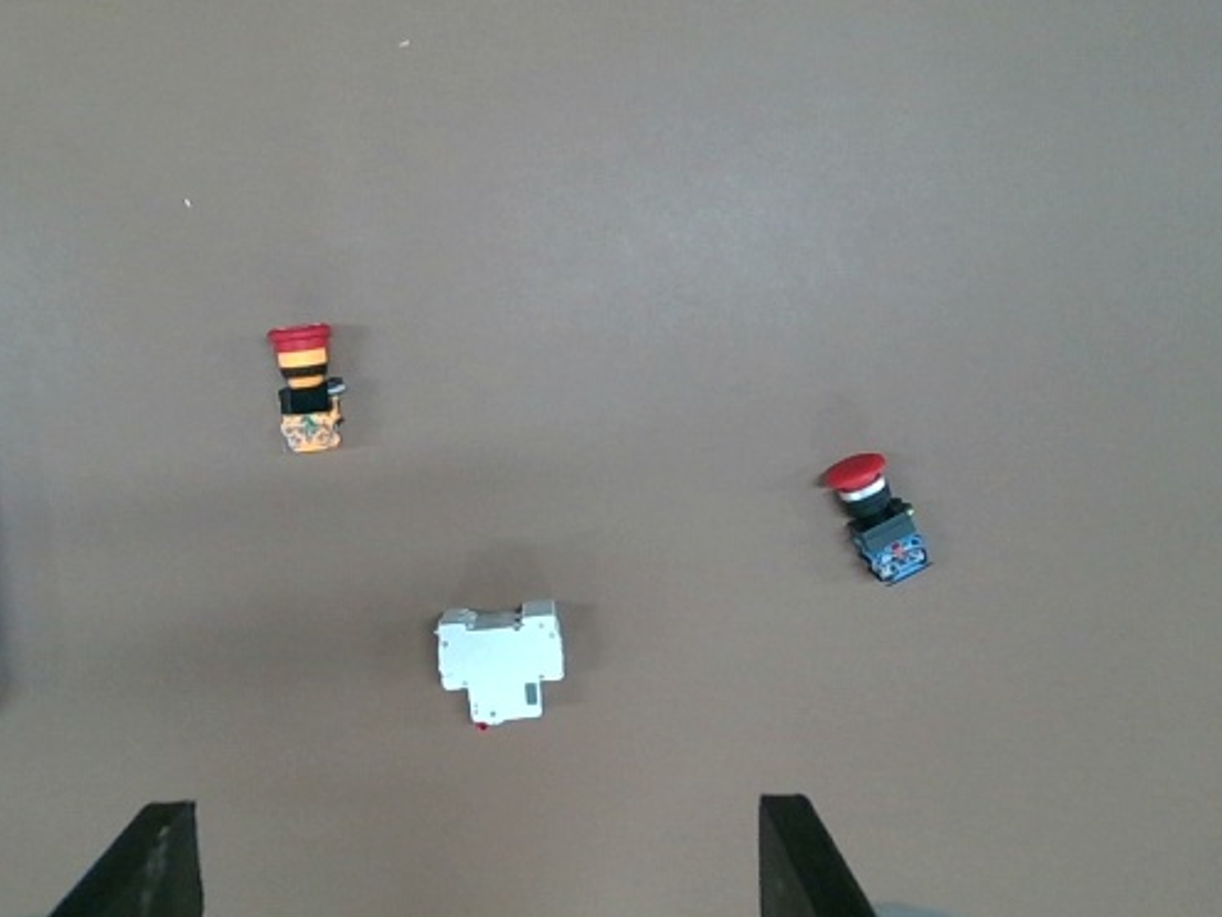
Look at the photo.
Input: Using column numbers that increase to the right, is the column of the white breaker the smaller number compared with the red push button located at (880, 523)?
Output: Yes.
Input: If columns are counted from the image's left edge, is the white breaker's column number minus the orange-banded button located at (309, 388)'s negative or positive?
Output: Positive.
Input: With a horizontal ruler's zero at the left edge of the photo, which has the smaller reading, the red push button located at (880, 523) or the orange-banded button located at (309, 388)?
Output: The orange-banded button.
